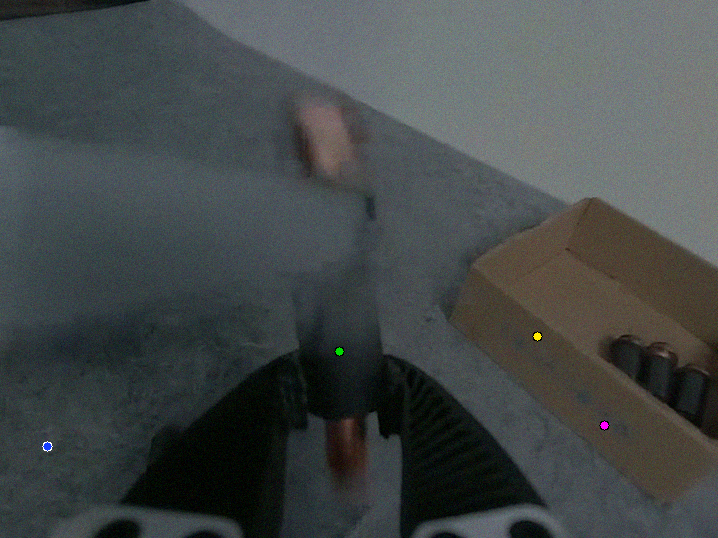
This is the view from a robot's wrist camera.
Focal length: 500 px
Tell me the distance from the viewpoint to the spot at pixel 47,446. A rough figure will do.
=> Close to 22 centimeters.
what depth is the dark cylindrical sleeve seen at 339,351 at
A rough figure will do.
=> Roughly 12 centimeters from the viewpoint.
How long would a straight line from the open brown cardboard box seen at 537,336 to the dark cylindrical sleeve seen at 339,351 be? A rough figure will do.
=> approx 18 centimeters
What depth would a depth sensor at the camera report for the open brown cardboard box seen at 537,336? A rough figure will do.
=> The open brown cardboard box seen at 537,336 sits about 27 centimeters away.
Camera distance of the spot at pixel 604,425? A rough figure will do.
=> 26 centimeters from the camera.
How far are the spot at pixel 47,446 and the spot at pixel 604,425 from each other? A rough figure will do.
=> It's about 26 centimeters.
